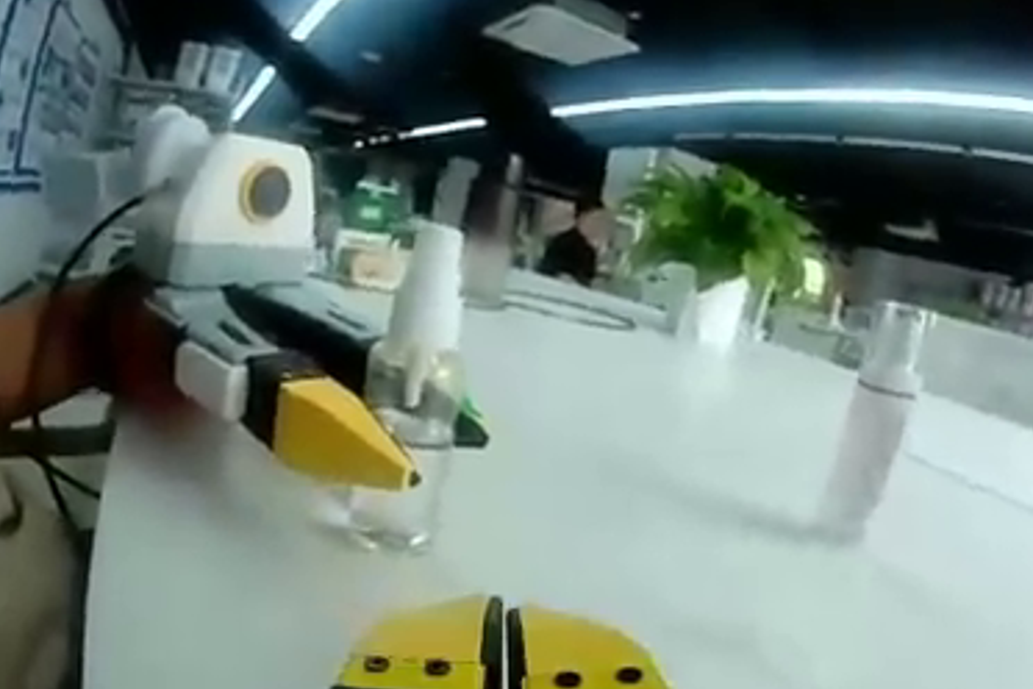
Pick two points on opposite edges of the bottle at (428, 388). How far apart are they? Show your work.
Physical span ~ 3.1 cm
Edges: (368, 381), (462, 392)
Span in the image = sqrt((462 - 368)**2 + (392 - 381)**2) = 95 px
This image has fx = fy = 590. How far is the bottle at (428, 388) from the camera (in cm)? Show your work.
Distance from the camera = focal length * physical span / span in the image = 590 * 3.1 / 95 = 19.3 cm
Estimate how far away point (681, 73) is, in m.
4.295
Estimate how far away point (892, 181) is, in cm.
469.5
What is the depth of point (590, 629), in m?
0.094
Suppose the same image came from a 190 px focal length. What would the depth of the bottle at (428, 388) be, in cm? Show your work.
Distance from the camera = focal length * physical span / span in the image = 190 * 3.1 / 95 = 6.2 cm
